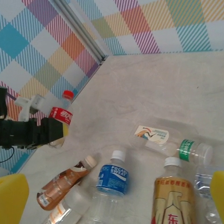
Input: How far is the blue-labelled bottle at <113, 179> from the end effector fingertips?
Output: The gap is 28.6 cm.
